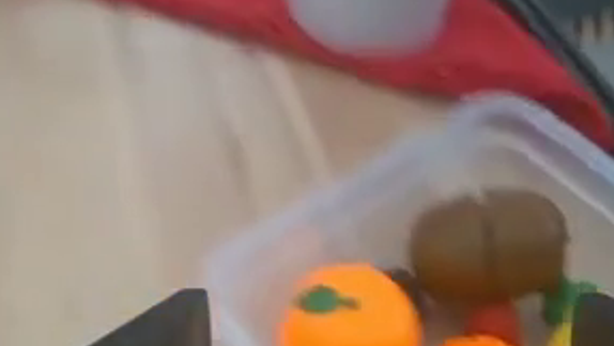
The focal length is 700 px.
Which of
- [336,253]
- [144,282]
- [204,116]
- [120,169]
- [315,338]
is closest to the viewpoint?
[315,338]

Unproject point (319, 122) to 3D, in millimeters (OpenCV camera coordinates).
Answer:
(7, -27, 384)

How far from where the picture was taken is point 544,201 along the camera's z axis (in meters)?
0.28

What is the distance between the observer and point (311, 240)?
0.886 ft

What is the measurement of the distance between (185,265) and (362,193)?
0.303 feet

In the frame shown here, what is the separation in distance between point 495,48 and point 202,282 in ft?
0.73

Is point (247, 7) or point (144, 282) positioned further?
point (247, 7)

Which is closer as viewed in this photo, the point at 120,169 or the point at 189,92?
the point at 120,169

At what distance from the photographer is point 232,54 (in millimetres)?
418

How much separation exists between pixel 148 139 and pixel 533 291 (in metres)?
0.21

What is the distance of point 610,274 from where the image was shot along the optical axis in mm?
292

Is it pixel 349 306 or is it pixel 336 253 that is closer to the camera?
pixel 349 306

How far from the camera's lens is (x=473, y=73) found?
0.39 meters

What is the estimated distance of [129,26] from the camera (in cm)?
43.0

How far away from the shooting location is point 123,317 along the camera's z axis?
0.970 feet

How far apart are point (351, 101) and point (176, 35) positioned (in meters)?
0.12

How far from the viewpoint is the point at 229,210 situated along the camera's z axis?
0.34 metres

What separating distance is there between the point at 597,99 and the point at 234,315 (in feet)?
0.85

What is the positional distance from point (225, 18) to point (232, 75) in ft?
0.15

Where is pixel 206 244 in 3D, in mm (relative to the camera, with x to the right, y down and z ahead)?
(-47, 34, 324)

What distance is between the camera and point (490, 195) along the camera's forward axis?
0.945 feet

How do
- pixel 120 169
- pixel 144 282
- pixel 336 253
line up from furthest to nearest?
pixel 120 169 → pixel 144 282 → pixel 336 253

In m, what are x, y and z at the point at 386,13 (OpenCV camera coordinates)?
(0.045, -0.090, 0.401)
